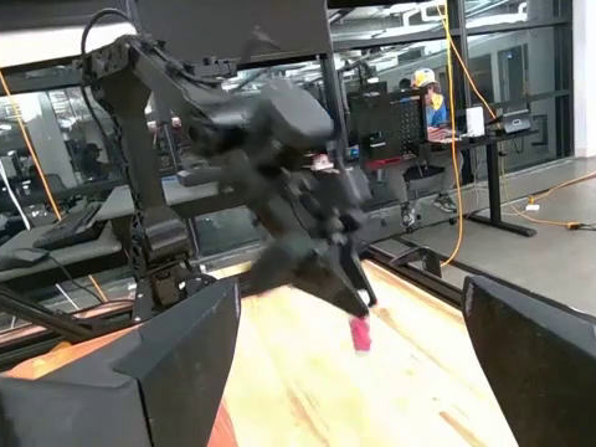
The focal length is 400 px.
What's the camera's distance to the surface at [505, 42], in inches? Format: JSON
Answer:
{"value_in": 157}
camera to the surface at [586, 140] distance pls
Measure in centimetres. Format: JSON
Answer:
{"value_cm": 427}
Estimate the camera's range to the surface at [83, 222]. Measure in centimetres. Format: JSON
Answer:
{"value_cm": 115}
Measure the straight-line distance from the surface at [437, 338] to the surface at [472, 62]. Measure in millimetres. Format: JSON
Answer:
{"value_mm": 4136}
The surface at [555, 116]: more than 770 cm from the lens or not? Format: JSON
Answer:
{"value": false}
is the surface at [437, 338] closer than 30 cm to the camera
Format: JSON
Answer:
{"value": false}
